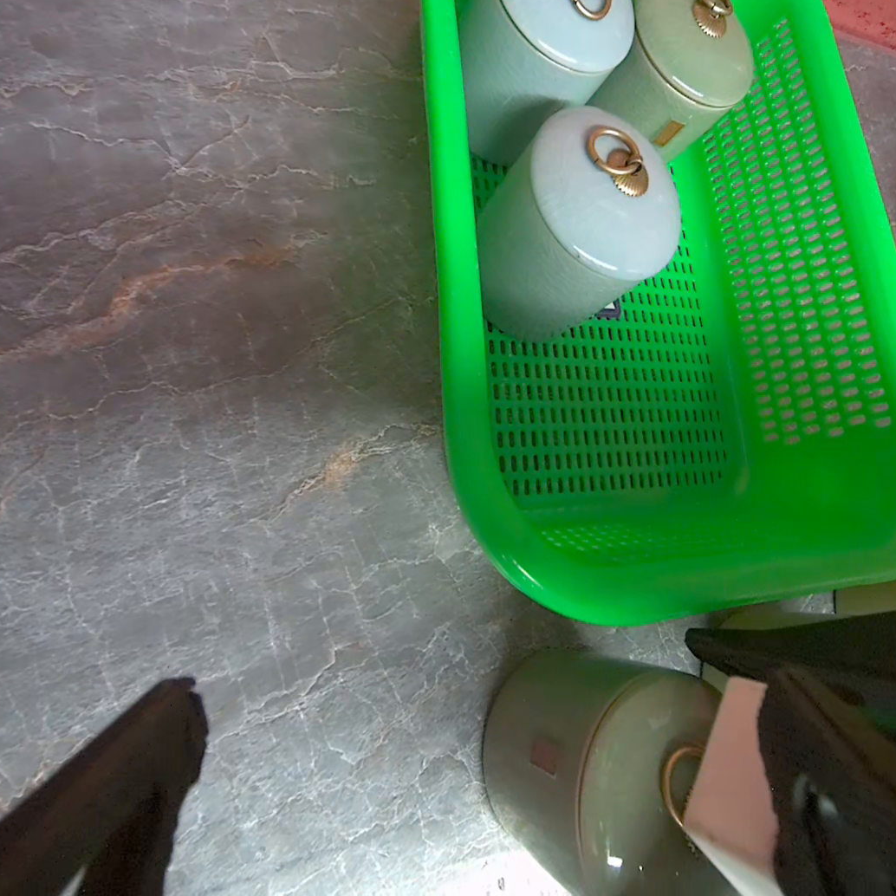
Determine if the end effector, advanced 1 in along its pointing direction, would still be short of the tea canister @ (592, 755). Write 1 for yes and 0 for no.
1

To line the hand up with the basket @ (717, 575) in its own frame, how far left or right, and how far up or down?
right 3.5 in, down 2.9 in

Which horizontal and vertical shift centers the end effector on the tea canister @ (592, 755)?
right 1.5 in, down 4.2 in

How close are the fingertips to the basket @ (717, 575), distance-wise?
about 6.0 in

